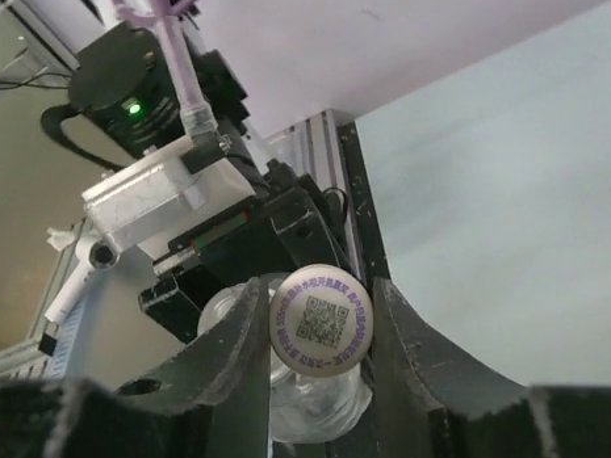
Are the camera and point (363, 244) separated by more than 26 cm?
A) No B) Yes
B
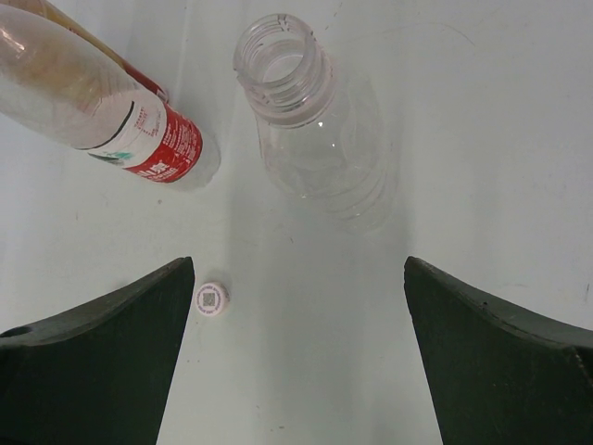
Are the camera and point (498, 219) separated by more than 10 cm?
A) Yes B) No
A
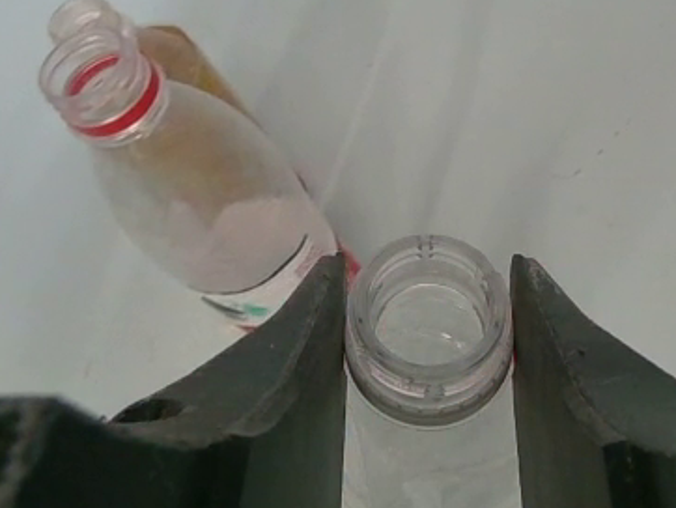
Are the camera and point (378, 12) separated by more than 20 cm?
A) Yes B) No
A
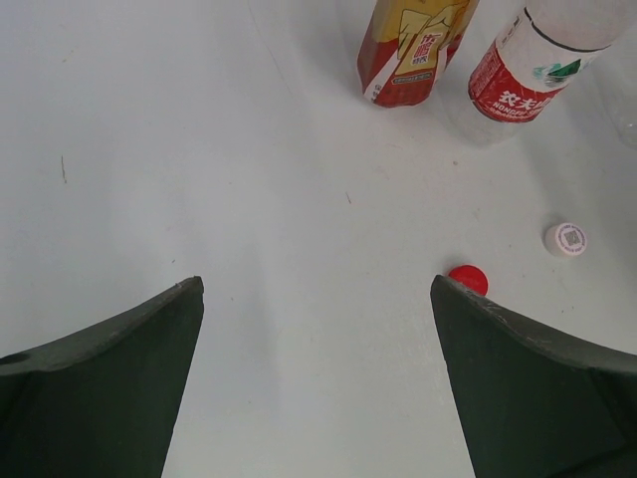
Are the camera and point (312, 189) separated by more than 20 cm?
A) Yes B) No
A
